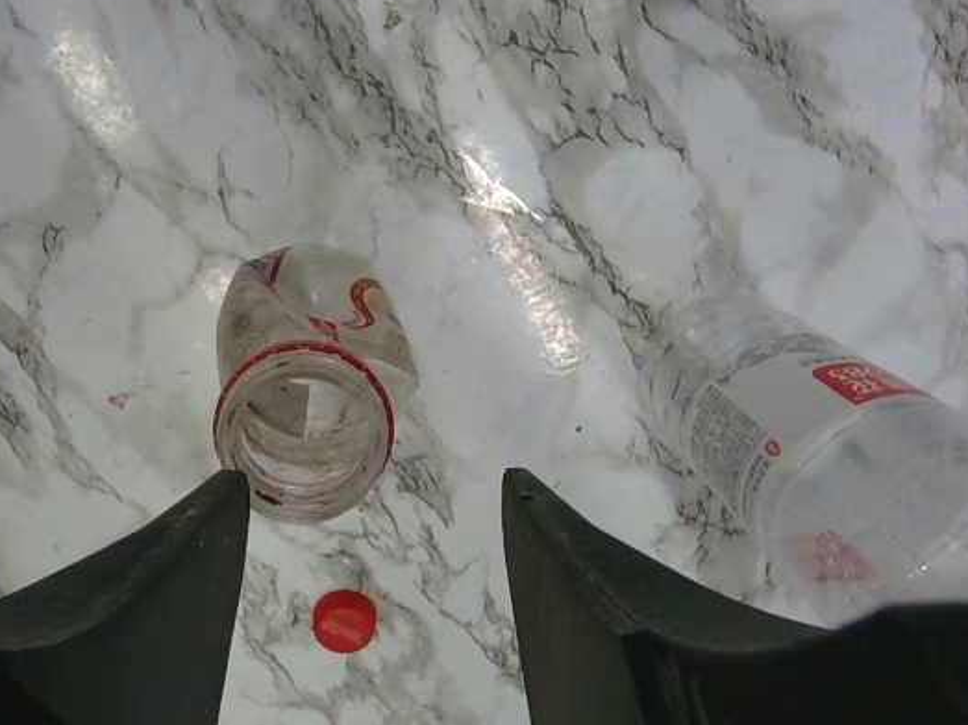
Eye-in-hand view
distance left right from fingers to the small round red plastic cap (cm)? Positive means right.
Answer:
-2.0
Tell me which way, left or right, the TCP should go for the short bottle at (856, 478).
Answer:
right
How far is the small round red plastic cap from where the picture was taken (cm)?
Answer:
33.8
Would a 1 centimeter advance of the TCP along its approach vector fall short of the short bottle at (856, 478)?
Answer:
yes
